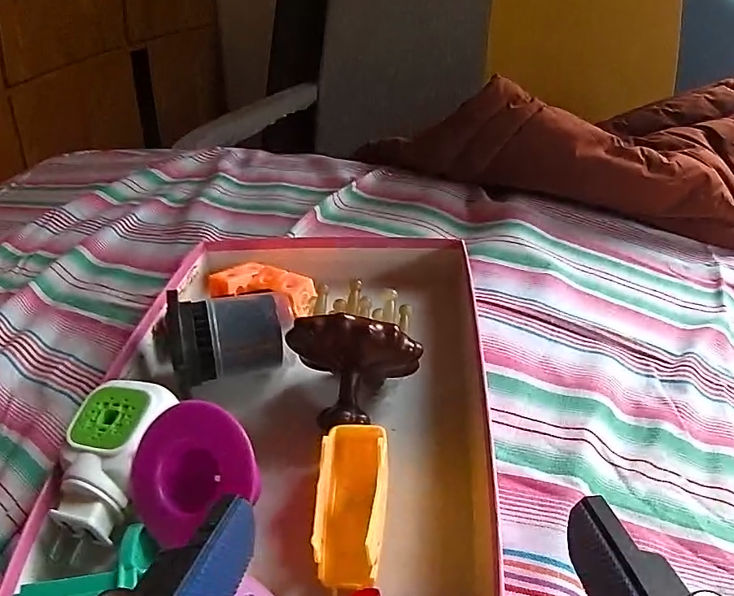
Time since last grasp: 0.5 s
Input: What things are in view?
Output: Box of colorful objects, striped cloth, brown padded fabric, gripper
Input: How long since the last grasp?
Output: The last grasp was 0.5 s ago.
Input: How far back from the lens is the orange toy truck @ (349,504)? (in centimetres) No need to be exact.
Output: 18cm
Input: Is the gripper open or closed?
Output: It is open
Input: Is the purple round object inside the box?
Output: Yes
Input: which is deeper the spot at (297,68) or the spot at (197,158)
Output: the spot at (297,68)
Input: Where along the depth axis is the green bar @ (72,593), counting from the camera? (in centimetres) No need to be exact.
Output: 13cm
